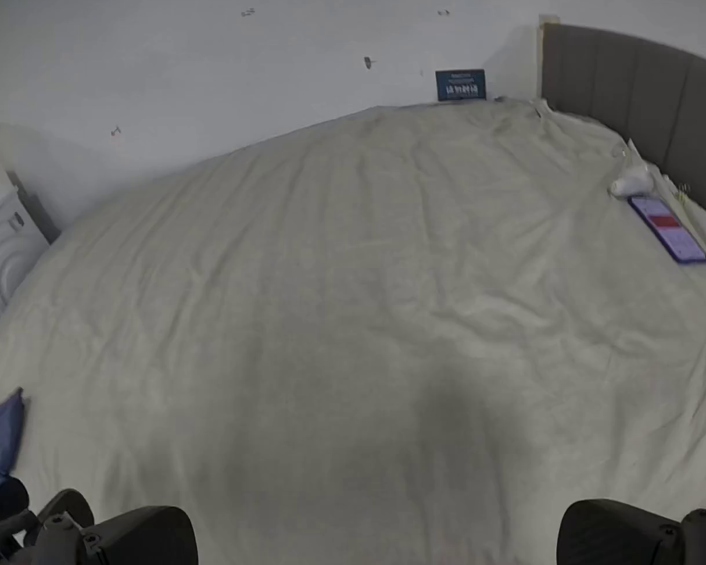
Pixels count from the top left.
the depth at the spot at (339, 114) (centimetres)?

109.7

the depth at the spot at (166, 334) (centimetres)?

41.4

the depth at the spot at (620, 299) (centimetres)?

30.6

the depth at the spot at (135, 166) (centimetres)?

114.5

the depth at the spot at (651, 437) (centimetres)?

19.1

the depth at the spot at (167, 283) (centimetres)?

50.4

